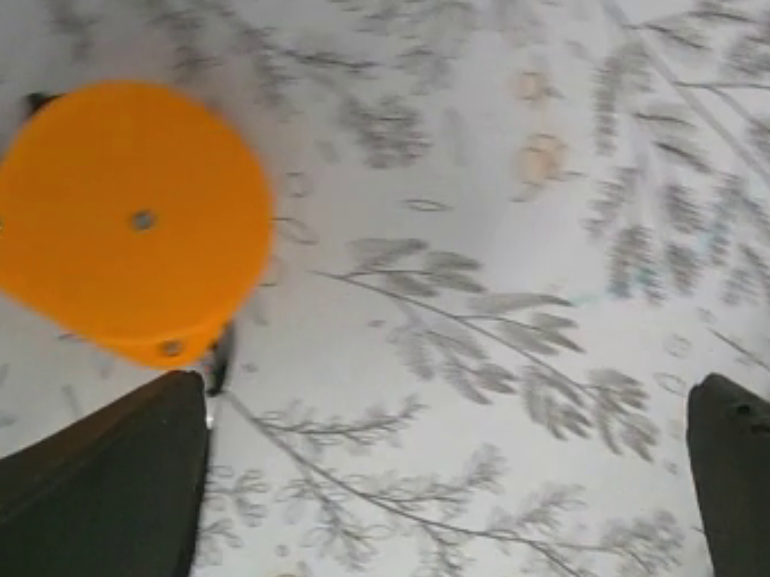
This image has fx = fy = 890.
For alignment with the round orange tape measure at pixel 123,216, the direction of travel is left.
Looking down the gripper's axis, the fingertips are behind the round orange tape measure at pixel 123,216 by 0.050 m.
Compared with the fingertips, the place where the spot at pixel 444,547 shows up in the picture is lower.
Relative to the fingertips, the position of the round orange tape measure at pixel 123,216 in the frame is higher.
